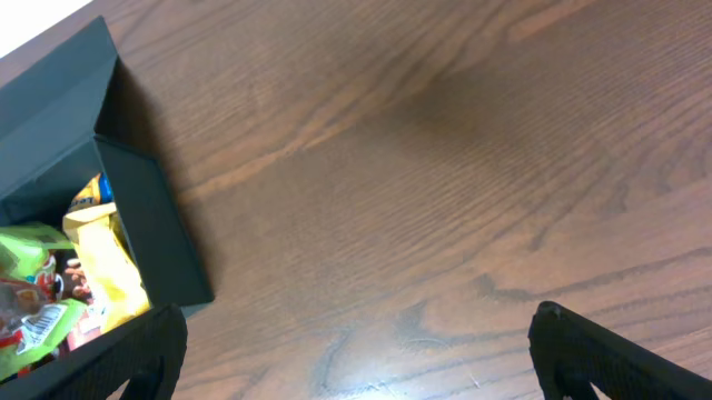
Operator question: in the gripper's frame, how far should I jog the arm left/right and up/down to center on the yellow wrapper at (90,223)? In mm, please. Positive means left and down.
[+238, +83]

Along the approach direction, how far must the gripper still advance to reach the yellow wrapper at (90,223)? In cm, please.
21.0

